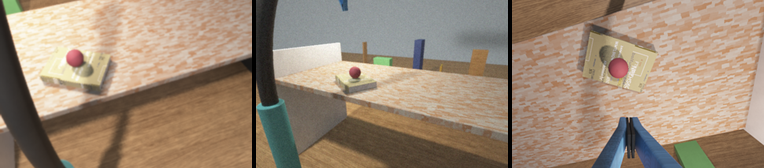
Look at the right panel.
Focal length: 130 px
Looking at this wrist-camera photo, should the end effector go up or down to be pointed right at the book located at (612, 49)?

Needs to go up.

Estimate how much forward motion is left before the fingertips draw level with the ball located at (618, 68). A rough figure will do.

Close to 27 cm.

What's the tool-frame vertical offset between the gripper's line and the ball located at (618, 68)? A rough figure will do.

Just 4 cm up.

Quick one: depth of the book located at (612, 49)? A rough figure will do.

The camera is 42 cm from the book located at (612, 49).

